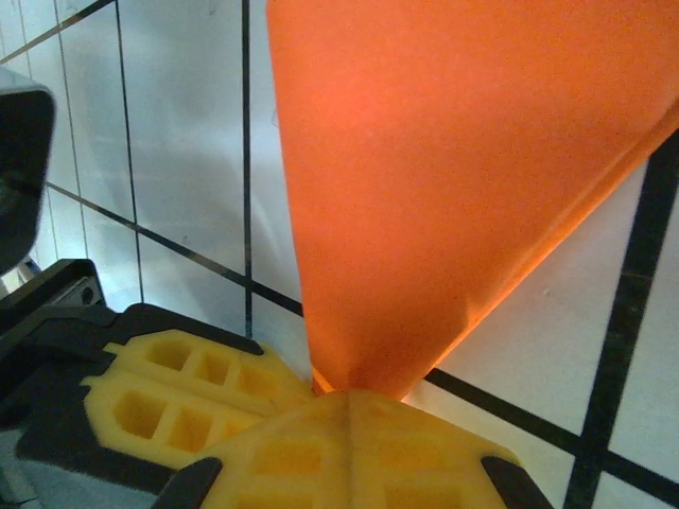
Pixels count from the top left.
Could you tell me how far apart the point at (x=581, y=302) and the point at (x=103, y=407) really are? [millimeters] No need to be exact. 93 mm.
Which has more distance from the camera: the point at (x=103, y=407) or the point at (x=581, y=302)? The point at (x=103, y=407).
depth from camera for the point at (x=482, y=247)
[millimeters] No need to be exact. 71 mm.
Pick the farther one: the point at (x=225, y=118) or the point at (x=372, y=38). The point at (x=225, y=118).
